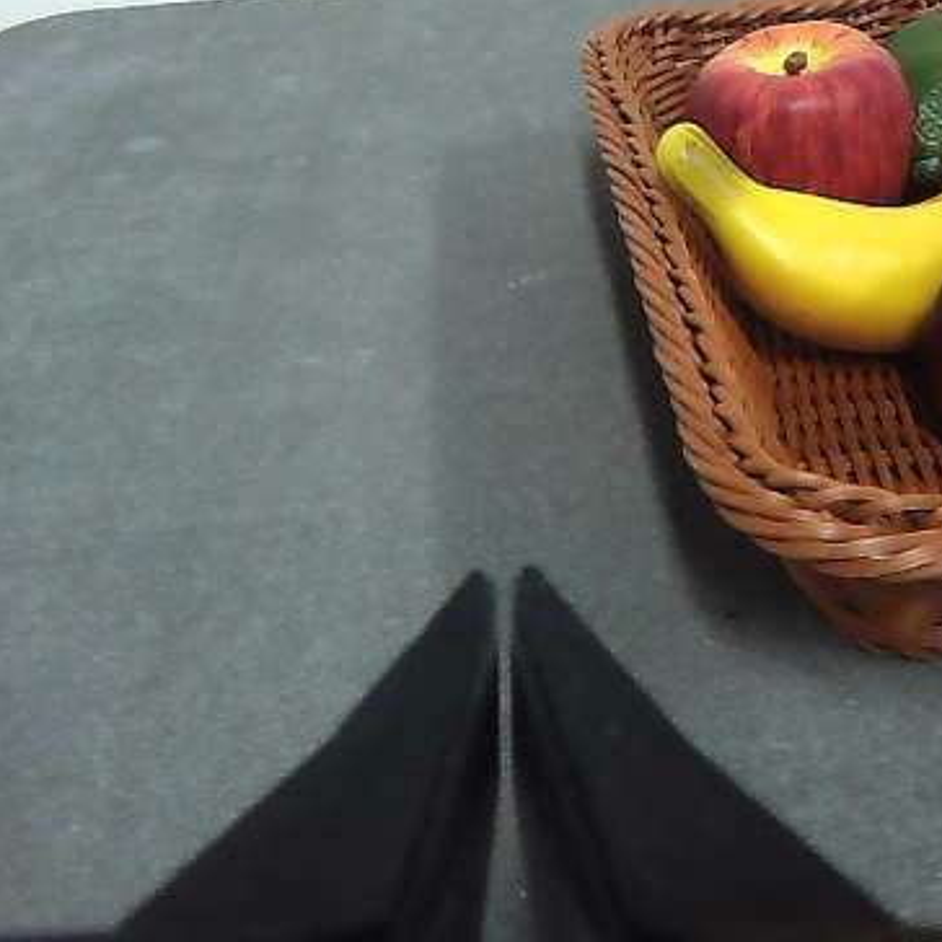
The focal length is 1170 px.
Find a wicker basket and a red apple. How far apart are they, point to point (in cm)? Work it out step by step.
Wicker basket: pixel (920, 552), depth ≈ 20.6 cm
Red apple: pixel (806, 102), depth ≈ 33.7 cm
Gap across the image ≈ 10.4 cm
Depth gap = 33.7 − 20.6 = 13.1 cm
Total distance = √(gap across the image² + depth gap²) = √(10.4² + 13.1²) = 16.7 cm
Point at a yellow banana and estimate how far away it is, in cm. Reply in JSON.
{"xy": [844, 275], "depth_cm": 30.4}
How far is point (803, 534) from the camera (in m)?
0.21
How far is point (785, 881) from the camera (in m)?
0.07
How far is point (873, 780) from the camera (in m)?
0.23
